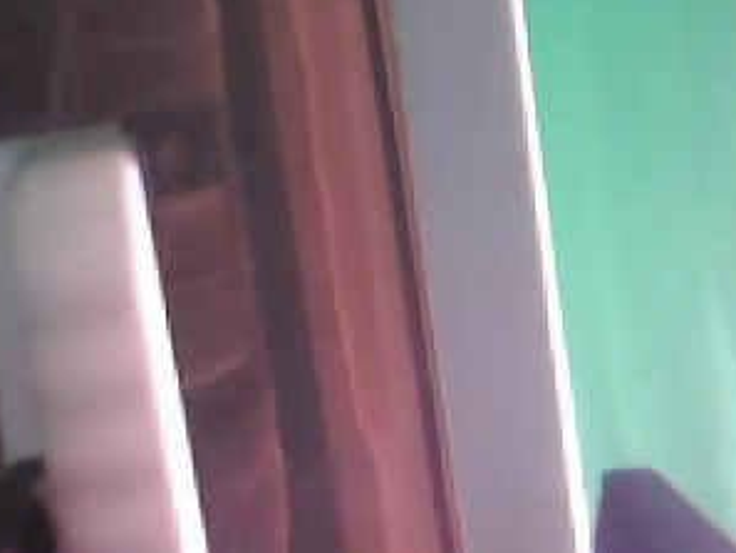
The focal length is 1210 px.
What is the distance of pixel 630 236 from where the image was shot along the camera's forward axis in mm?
385

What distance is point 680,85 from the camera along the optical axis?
14.59 inches

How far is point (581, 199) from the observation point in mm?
379

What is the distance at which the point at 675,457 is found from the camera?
0.410 m

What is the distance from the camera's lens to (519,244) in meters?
0.136

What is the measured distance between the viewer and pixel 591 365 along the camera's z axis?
1.306ft

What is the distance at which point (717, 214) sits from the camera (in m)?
0.385

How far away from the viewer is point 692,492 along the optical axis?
41.5 centimetres
